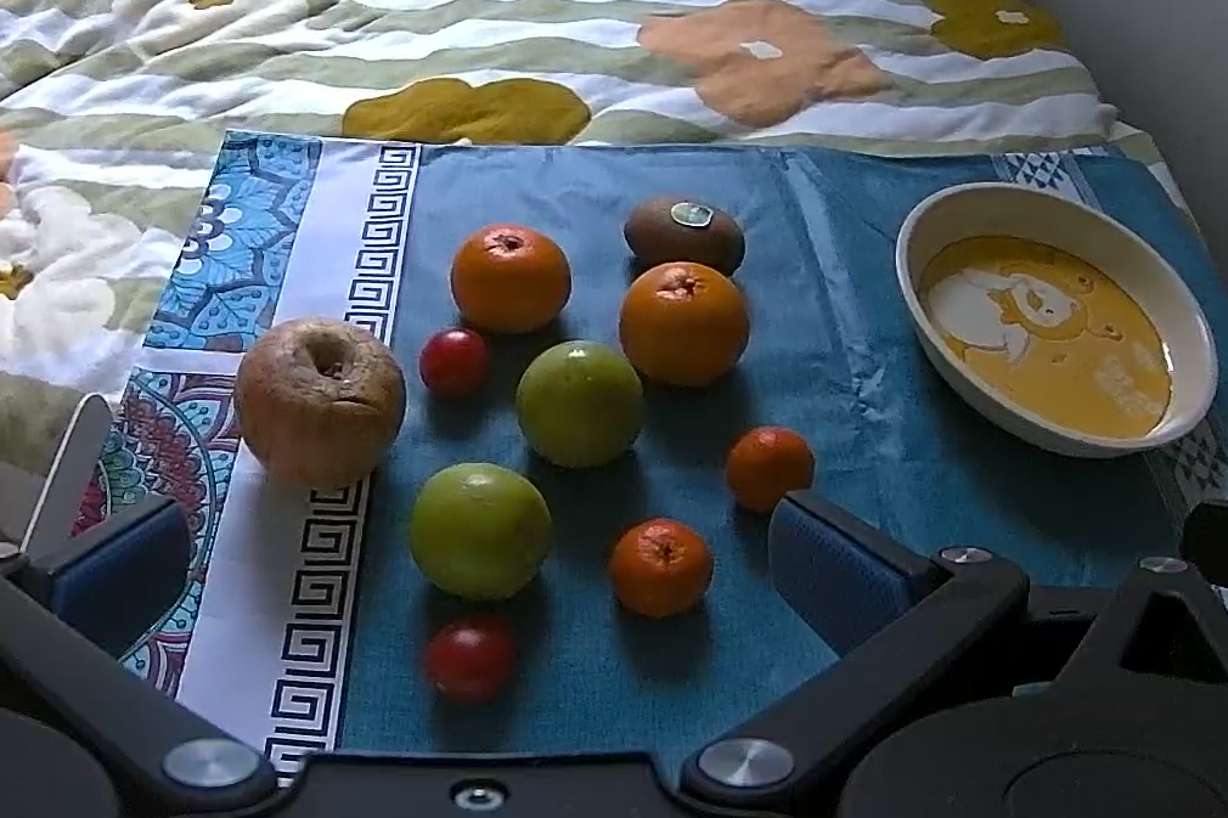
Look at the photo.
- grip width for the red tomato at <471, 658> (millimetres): 33
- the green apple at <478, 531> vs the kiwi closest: green apple
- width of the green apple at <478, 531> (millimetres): 54
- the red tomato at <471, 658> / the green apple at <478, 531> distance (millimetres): 47
